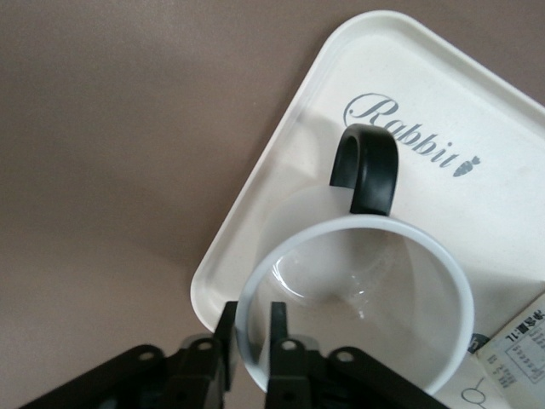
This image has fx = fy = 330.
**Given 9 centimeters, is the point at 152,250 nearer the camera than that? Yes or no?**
No.

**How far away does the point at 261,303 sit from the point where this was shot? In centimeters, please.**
It's 15.7 centimeters away.

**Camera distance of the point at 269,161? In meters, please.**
The point at 269,161 sits about 0.199 meters away.

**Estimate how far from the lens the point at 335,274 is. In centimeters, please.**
Estimated at 21.8 centimeters.

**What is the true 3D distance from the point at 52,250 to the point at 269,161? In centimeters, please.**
Roughly 16.0 centimeters.

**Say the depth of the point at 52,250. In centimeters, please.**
22.2 centimeters or so.

